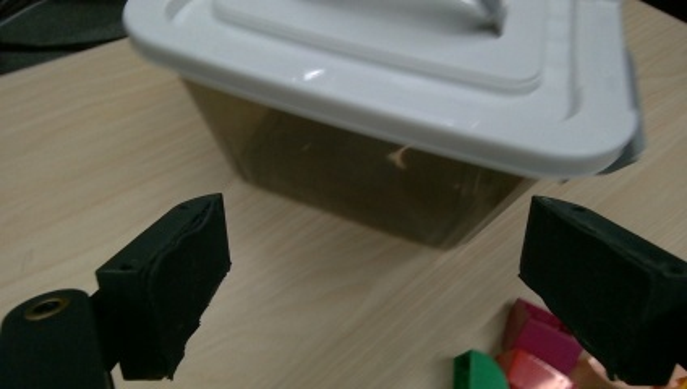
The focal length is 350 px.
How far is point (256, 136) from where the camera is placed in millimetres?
216

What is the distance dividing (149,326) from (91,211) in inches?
9.96

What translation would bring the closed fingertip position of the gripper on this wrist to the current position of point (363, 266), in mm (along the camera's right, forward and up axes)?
(5, 131, -42)

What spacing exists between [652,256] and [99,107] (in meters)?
0.390

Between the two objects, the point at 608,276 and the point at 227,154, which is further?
the point at 227,154

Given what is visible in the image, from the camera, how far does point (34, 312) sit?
57mm

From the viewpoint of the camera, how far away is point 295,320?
0.225 meters

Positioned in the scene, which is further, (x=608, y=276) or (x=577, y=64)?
(x=577, y=64)

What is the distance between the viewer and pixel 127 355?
6.4 cm

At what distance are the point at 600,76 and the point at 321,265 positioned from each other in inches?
7.40

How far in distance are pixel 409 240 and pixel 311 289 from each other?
0.078m

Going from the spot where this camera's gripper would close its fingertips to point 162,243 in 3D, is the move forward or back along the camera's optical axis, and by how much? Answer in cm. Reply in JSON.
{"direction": "back", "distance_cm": 4.5}

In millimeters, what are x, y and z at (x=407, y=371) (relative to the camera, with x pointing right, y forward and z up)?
(39, 210, -106)

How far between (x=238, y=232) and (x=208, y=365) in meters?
0.088

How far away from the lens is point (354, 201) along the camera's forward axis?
0.241m

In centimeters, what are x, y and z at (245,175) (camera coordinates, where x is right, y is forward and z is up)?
(-7.6, 27.3, 1.5)

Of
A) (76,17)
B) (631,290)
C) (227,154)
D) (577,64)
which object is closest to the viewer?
(631,290)

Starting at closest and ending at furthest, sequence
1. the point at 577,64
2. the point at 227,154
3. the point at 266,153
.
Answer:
the point at 577,64, the point at 266,153, the point at 227,154

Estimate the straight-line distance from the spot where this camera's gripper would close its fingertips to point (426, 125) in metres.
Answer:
0.050

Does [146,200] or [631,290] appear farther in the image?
[146,200]

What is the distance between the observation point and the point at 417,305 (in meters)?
0.232

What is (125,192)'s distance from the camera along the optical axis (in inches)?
10.72

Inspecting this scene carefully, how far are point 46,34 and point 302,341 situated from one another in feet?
5.883

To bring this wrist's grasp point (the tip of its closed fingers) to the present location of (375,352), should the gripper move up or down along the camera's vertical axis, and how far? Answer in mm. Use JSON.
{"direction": "down", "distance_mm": 89}

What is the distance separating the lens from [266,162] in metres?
0.241

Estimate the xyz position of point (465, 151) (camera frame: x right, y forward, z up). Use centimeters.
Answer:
(4.9, 14.2, 1.8)

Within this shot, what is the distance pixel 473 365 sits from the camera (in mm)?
184
